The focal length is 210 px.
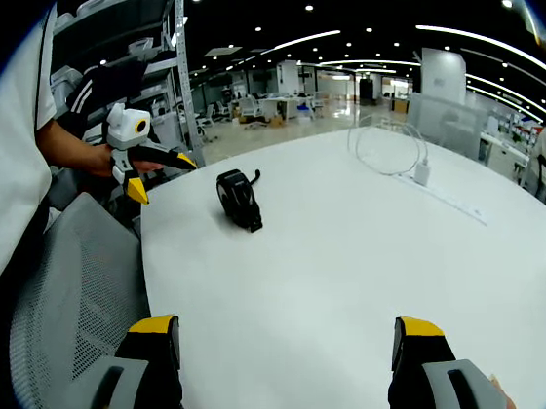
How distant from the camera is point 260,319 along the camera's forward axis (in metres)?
0.20

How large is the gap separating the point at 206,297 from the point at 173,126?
4.076 feet

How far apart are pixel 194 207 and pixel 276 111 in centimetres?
429.0

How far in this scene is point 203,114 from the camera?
5044 mm

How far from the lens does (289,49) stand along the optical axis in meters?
4.68

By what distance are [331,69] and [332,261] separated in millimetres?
6339

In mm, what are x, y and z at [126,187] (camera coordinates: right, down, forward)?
(-222, -29, 255)

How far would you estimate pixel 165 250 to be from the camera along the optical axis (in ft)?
1.03

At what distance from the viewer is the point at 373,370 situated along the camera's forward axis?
0.428 feet

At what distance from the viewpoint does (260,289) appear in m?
0.24

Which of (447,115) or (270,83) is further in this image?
(270,83)

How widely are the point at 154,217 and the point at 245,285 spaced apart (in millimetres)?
297

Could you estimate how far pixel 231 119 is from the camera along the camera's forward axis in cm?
504.8

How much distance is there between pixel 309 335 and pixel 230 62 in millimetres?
6476

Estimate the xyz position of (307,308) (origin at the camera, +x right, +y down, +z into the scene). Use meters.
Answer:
(0.037, 0.115, 0.207)

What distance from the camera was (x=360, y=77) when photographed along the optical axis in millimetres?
4738

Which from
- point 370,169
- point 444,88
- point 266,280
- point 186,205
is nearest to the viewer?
point 266,280

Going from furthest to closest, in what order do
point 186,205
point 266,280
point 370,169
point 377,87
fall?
1. point 377,87
2. point 370,169
3. point 186,205
4. point 266,280

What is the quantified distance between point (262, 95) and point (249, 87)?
619 mm

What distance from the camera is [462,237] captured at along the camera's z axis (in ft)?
0.81

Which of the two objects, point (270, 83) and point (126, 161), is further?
point (270, 83)

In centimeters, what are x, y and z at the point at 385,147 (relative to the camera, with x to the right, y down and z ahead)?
(39.7, -21.0, 63.9)
